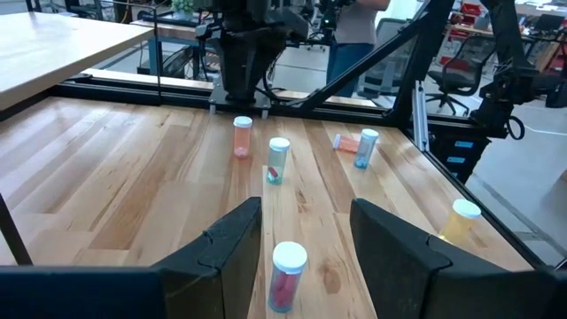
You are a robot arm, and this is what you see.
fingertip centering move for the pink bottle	left: 1.0 centimeters and down: 9.7 centimeters
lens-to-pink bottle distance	21.6 centimeters
